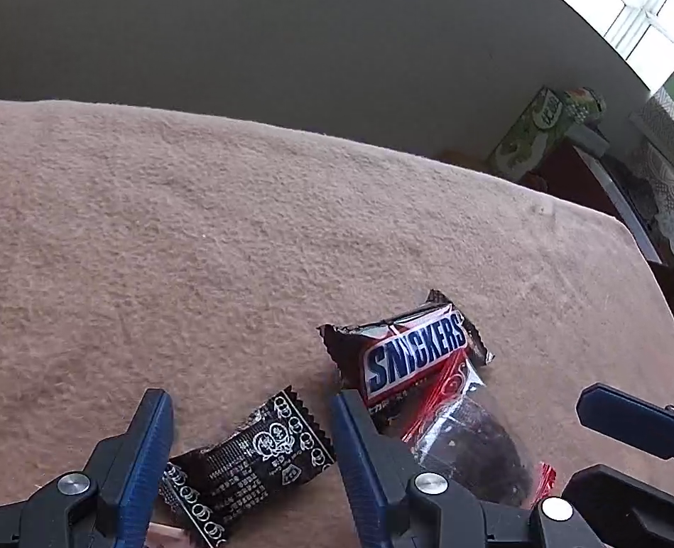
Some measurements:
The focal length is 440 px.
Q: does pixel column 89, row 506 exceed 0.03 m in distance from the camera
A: yep
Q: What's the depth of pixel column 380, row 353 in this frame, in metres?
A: approximately 0.143 m
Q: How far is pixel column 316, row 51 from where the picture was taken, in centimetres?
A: approximately 63.5 cm
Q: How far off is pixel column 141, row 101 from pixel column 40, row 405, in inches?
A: approximately 25.0 in
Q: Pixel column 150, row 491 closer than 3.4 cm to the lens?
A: nope
